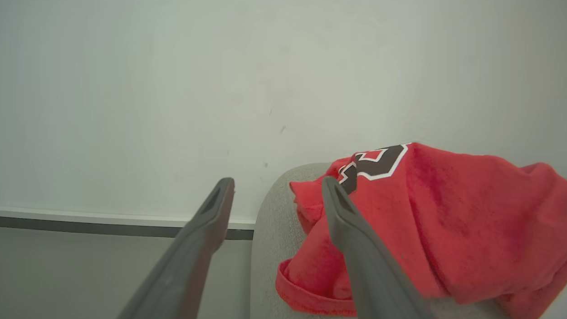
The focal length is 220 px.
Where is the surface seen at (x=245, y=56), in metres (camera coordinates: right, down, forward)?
(-0.071, -0.191, 0.421)

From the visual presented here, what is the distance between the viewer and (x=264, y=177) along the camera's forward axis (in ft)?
1.740

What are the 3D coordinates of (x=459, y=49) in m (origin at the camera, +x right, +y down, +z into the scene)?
(0.356, -0.223, 0.441)

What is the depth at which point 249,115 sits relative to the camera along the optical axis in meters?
0.466

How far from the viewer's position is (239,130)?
0.478m

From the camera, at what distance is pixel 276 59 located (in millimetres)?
429

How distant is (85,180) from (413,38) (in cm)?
76.1

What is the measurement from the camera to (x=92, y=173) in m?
0.484

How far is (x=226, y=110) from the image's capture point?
1.503ft

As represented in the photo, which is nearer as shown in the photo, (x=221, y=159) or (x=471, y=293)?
(x=471, y=293)

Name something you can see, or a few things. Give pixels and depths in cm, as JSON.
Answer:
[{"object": "pale wall", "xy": [176, 87], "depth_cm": 43.2}, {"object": "red jersey", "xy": [449, 214], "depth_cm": 14.1}]

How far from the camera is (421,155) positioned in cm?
15.6

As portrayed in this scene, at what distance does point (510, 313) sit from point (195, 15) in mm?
531

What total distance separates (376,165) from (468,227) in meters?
0.070

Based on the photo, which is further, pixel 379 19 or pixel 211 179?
pixel 211 179

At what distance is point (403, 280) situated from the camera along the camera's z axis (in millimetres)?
58

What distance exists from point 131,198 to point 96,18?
0.368 m

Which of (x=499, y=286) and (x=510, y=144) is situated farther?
(x=510, y=144)
